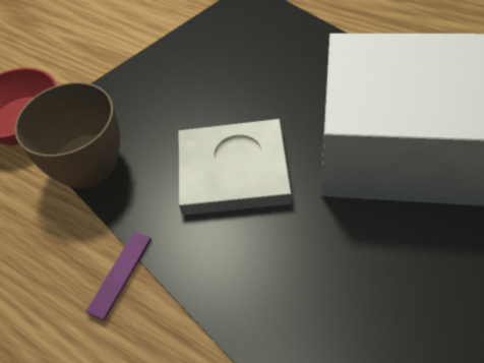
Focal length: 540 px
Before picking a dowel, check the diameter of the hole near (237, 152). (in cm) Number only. 4.0
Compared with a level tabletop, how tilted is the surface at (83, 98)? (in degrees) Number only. 86
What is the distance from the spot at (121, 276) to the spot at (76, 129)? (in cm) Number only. 15.4
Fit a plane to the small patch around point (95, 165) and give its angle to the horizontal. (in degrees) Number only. 81
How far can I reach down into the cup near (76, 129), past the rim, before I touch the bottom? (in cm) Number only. 5.5
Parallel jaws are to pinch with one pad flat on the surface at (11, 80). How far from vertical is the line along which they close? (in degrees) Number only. 64
